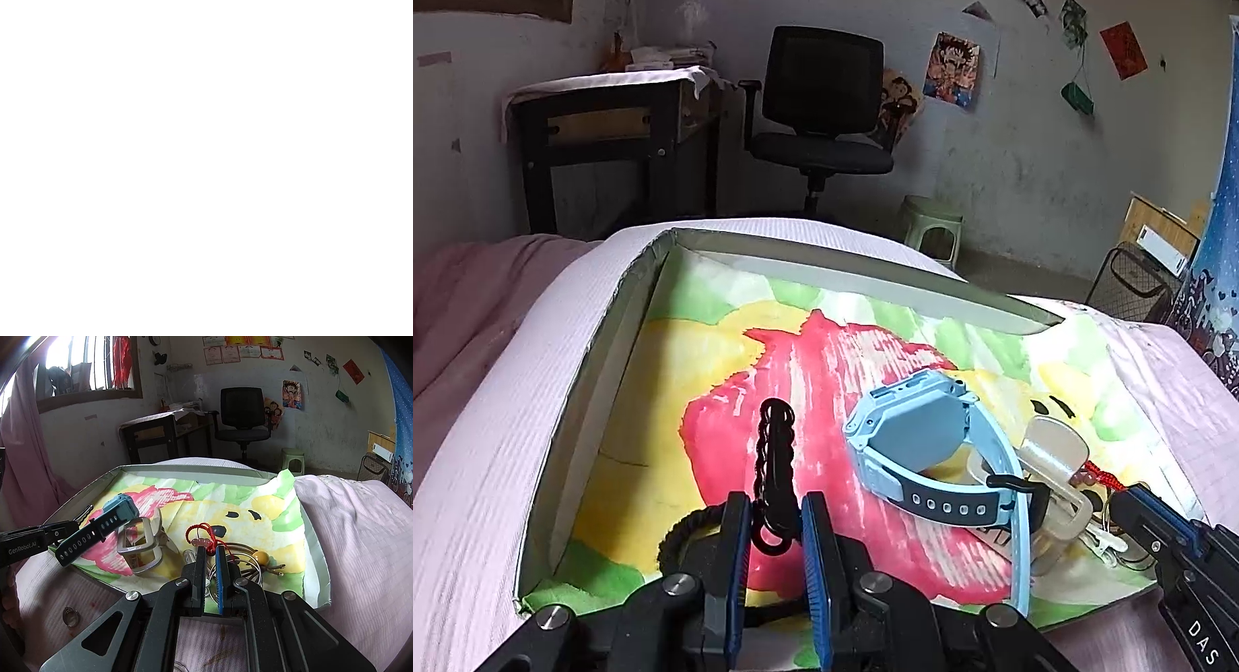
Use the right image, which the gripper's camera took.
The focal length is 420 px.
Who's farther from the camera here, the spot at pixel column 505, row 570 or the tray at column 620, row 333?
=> The tray at column 620, row 333
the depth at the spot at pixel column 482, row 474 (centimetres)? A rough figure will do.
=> 13 centimetres
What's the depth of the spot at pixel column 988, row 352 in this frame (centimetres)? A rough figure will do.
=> 30 centimetres
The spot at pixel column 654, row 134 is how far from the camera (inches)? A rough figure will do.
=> 28 inches
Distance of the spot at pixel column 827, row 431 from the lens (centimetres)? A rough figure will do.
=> 19 centimetres
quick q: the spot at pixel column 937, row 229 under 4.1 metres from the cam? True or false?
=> True
